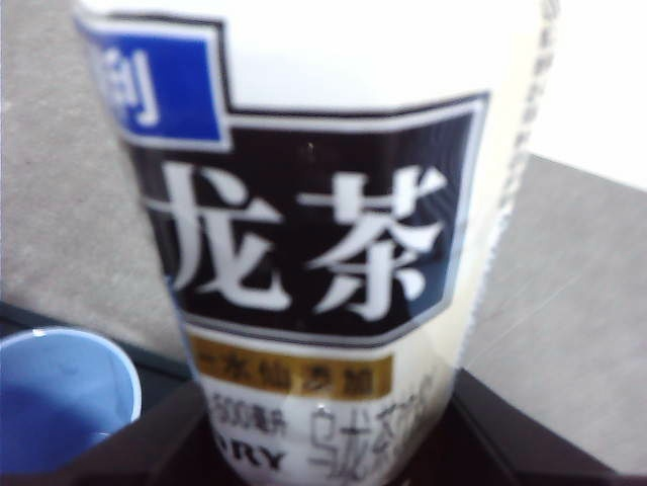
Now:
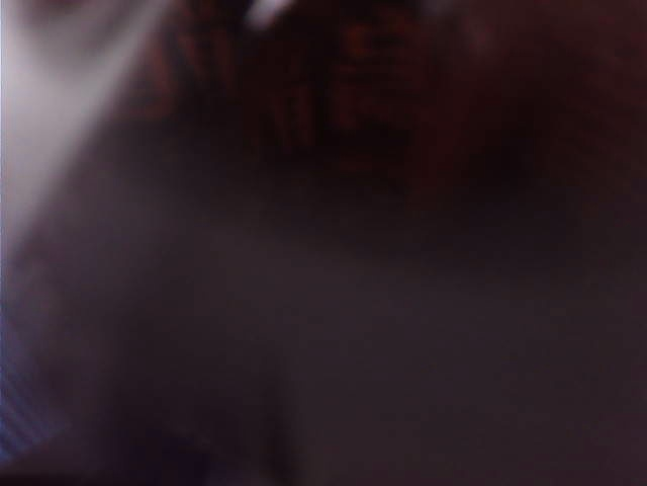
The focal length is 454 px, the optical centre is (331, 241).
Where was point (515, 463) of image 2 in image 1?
on the gripper
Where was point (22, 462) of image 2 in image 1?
on the gripper
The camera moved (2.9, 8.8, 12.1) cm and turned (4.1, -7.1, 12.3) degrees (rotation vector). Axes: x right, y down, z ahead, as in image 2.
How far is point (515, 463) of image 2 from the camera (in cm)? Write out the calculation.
Same point in image 1: it moves with the camera, so can't triangulate
Estimated depth ≈ 6.9 cm
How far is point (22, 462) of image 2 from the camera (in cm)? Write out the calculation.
Same point in image 1: it moves with the camera, so can't triangulate
Estimated depth ≈ 6.7 cm
